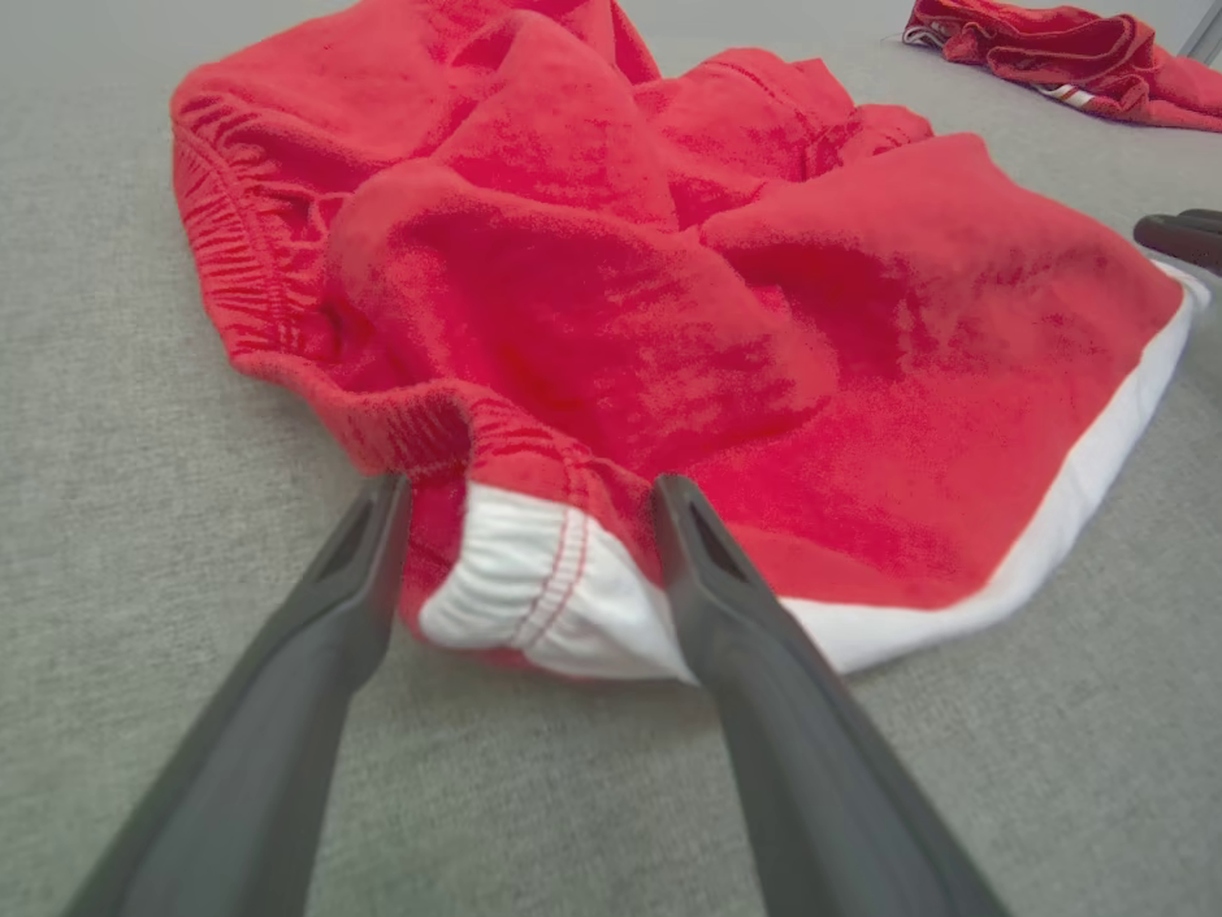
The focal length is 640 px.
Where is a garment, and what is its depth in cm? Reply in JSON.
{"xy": [631, 299], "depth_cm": 13.0}
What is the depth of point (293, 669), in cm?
6.9
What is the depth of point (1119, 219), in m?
0.25
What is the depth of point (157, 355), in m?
0.15
